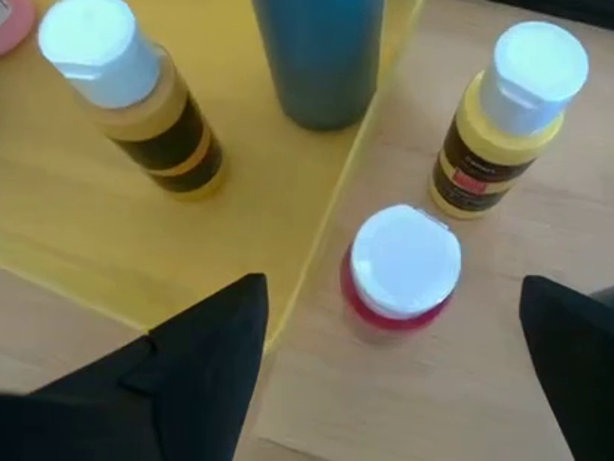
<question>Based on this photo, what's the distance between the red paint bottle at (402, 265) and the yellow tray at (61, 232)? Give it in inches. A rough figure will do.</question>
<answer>Roughly 7 in in a straight line.</answer>
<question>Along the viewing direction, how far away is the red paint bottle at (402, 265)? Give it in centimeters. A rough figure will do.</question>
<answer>Somewhere near 12 cm.</answer>
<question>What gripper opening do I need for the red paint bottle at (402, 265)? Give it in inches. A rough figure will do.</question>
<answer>Roughly 1 in.</answer>
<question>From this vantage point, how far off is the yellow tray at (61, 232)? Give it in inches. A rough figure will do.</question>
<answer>Roughly 9 in.</answer>
